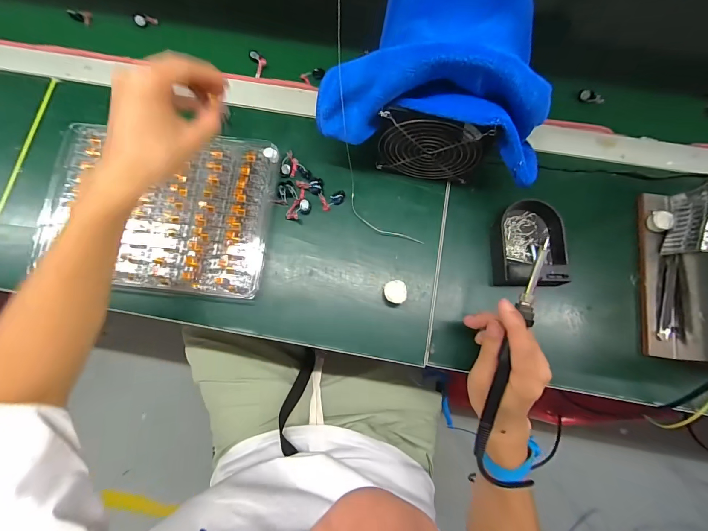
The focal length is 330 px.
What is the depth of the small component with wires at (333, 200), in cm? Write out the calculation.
Endpoints: (321, 202), (346, 196)
Real size ≈ 3.3 cm
Apparent size = √((346 - 321)² + (202 - 196)²) = 26 px
Depth = focal length × real size / apparent size = 330 × 3.3 / 26 = 41.9 cm
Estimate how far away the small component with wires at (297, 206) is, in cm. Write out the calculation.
Endpoints: (304, 189), (287, 219)
Real size ≈ 4.4 cm
Apparent size = √((304 - 287)² + (219 - 189)²) = 34 px
Depth = focal length × real size / apparent size = 330 × 4.4 / 34 = 42.7 cm
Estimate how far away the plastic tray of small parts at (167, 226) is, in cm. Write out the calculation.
Endpoints: (46, 196), (269, 222)
Real size ≈ 27.8 cm
Apparent size = √((269 - 46)² + (222 - 196)²) = 225 px
Depth = focal length × real size / apparent size = 330 × 27.8 / 225 = 40.8 cm
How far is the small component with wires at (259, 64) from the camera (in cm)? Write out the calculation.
Endpoints: (252, 50), (260, 77)
Real size ≈ 4.1 cm
Apparent size = √((260 - 252)² + (77 - 50)²) = 28 px
Depth = focal length × real size / apparent size = 330 × 4.1 / 28 = 48.3 cm
